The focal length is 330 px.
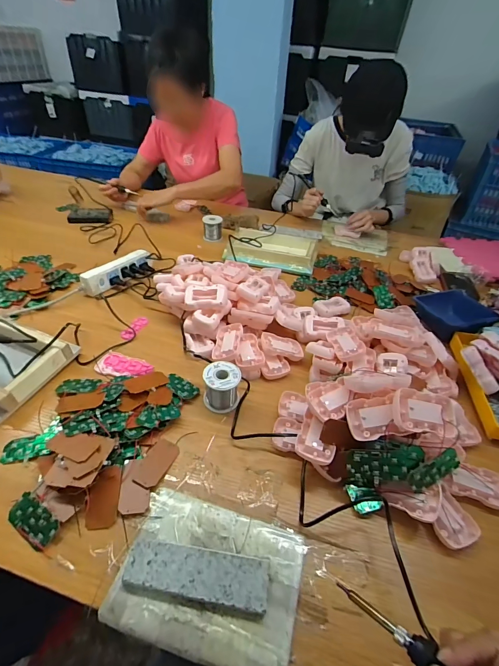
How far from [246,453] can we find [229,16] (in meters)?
2.447

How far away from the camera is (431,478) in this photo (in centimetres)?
43.0

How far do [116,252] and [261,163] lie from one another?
5.800 ft

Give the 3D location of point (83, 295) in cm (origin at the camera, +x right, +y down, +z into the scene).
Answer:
(-39.2, -8.9, 77.0)

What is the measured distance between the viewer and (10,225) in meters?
0.997

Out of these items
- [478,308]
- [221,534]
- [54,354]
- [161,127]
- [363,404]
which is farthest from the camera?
[161,127]

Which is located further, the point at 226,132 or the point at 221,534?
the point at 226,132

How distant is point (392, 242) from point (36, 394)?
103.1cm

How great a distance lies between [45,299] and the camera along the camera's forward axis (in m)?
0.749

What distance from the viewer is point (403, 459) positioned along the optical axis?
434 millimetres

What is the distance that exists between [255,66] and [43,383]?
7.409ft

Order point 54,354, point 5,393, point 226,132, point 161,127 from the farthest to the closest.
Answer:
point 161,127
point 226,132
point 54,354
point 5,393

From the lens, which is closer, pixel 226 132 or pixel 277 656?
pixel 277 656

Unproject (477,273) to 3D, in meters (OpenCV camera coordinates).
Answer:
(0.602, -0.157, 0.860)

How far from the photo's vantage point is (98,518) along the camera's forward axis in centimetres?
41.8

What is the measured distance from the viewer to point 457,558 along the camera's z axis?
1.358 feet

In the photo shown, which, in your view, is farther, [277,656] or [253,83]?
[253,83]

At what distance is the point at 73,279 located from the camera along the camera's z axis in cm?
81.7

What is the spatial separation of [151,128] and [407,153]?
3.109ft

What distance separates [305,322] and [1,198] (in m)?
1.202

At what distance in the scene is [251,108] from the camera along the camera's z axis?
2.136m

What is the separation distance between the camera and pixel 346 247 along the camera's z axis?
102.9 centimetres

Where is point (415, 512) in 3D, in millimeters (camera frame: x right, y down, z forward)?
(217, 235, 427)
